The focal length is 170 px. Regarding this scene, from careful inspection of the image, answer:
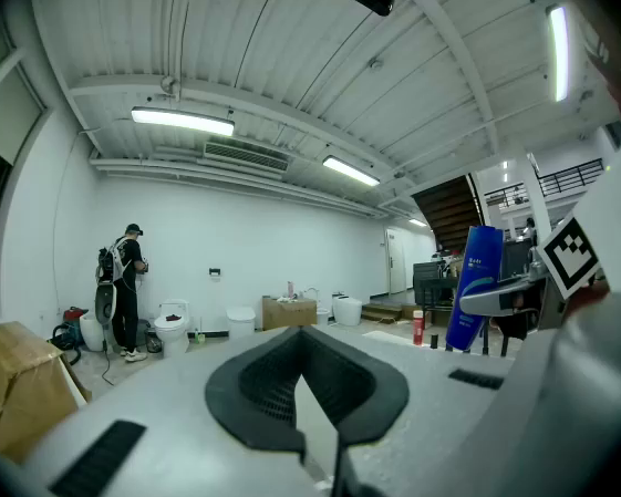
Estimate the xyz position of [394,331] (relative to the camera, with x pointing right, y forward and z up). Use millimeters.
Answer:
(1459, 2598, -1431)

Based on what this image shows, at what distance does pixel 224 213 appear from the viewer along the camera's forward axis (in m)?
2.634

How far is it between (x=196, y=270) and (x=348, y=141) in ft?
9.709

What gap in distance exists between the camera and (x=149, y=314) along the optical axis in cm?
178.2

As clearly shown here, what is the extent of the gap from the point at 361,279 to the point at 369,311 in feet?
2.739

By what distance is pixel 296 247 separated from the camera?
330.7 cm

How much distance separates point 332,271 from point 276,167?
8.009 feet

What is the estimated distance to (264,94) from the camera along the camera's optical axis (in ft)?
4.551

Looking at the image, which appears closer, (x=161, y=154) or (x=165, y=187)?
(x=161, y=154)

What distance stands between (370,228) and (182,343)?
483.9 centimetres

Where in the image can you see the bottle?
[479, 285]

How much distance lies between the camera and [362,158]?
2623 millimetres

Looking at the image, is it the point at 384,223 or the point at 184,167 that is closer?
the point at 184,167

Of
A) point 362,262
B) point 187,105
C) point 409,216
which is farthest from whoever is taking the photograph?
point 409,216

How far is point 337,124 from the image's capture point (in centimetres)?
190.0

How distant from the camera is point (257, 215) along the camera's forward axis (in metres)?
2.957

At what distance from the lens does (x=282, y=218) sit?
3.233 metres

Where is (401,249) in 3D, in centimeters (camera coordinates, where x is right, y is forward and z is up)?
(315.3, 548.7, -5.7)
